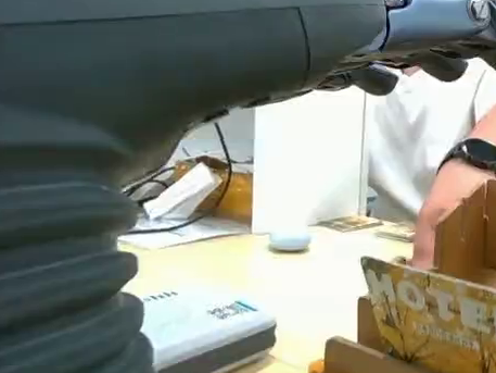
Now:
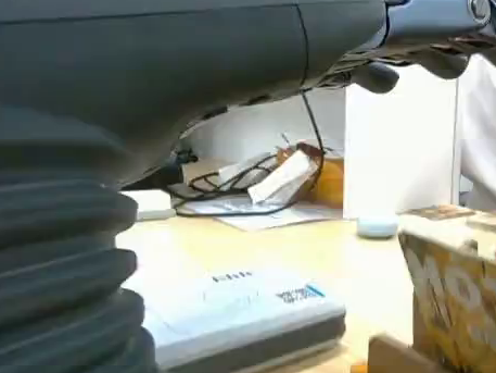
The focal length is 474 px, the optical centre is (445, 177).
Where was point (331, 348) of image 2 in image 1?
[262, 358]
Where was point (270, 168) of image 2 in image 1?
[168, 181]
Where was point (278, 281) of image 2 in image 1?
[206, 298]
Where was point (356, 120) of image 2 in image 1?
[267, 132]
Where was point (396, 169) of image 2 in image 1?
[306, 182]
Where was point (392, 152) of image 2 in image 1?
[302, 166]
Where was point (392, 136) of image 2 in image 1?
[302, 150]
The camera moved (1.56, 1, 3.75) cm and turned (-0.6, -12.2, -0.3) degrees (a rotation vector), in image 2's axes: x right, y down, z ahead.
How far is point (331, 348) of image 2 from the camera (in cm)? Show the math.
In image 1: (262, 358)
Lens distortion: small
Without the rotation = (262, 358) rotated by (0.6, 12.2, 0.3) degrees = (370, 342)
Parallax in x = 370 - 331 = 39 px
Pixels from centre = 370 - 445 = -75 px
Depth = (focal length * move right - pixels from centre * move ahead) / parallax = (474 * 1.56 - (-75) * 3.75) / 39 = (739.44 - (-281.25)) / 39 = 1020.69 / 39 = 26.2 cm
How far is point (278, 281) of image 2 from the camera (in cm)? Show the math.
In image 1: (206, 298)
Lens distortion: small
Without the rotation = (206, 298) rotated by (0.6, 12.2, 0.3) degrees = (322, 283)
Parallax in x = 322 - 278 = 44 px
Pixels from centre = 322 - 445 = -123 px
Depth = (focal length * move right - pixels from centre * move ahead) / parallax = (474 * 1.56 - (-123) * 3.75) / 44 = (739.44 - (-461.25)) / 44 = 1200.69 / 44 = 27.3 cm
